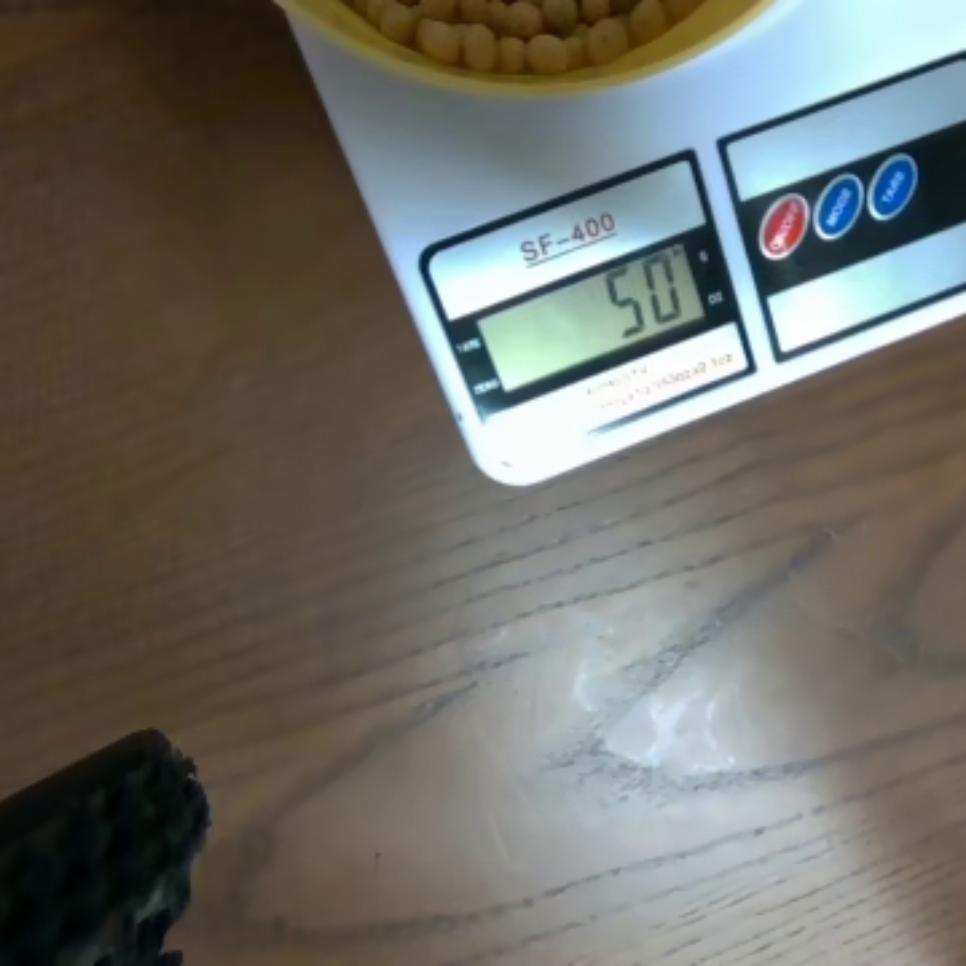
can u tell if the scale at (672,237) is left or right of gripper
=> right
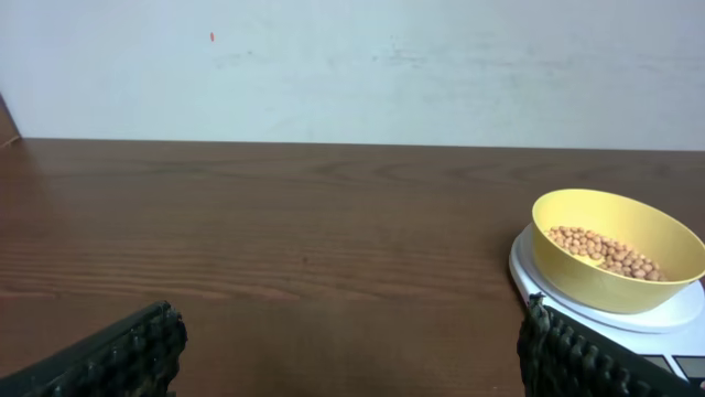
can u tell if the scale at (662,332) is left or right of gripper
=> right
